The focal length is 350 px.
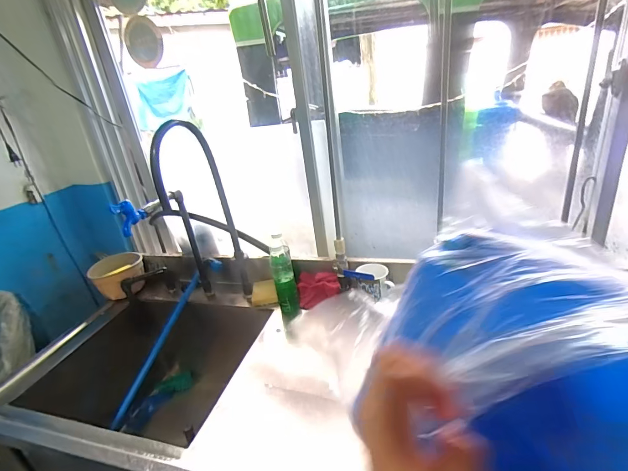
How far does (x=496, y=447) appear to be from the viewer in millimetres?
314

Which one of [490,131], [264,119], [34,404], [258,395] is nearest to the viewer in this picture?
[258,395]

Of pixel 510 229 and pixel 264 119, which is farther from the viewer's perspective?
pixel 264 119

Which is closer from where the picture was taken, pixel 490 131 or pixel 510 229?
pixel 510 229

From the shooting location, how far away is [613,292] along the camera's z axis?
290 millimetres

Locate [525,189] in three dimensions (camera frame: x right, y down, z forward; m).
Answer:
(1.402, -0.304, 2.303)

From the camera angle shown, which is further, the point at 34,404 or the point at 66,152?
the point at 66,152

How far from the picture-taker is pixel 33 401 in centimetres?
89.9

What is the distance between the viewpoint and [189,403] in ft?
4.117

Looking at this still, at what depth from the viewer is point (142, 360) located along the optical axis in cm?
116.5

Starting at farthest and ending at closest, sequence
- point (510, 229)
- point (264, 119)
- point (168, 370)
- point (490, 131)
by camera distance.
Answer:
1. point (490, 131)
2. point (264, 119)
3. point (168, 370)
4. point (510, 229)

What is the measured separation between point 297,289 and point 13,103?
0.985 metres

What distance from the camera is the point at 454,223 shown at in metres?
0.454

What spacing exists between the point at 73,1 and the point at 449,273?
135.2cm

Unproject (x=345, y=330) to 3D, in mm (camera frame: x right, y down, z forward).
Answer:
(45, 133, 492)

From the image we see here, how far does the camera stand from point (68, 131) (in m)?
1.113

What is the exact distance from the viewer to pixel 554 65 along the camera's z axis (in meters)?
1.945

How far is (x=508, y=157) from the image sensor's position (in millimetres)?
2353

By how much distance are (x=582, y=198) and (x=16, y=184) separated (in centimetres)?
162.7

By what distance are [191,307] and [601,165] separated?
1169 mm

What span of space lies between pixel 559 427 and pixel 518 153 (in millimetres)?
2409

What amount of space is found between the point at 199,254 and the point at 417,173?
2.247 ft

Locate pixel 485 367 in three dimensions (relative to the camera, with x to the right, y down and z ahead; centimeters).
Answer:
(15.5, 12.0, 31.8)
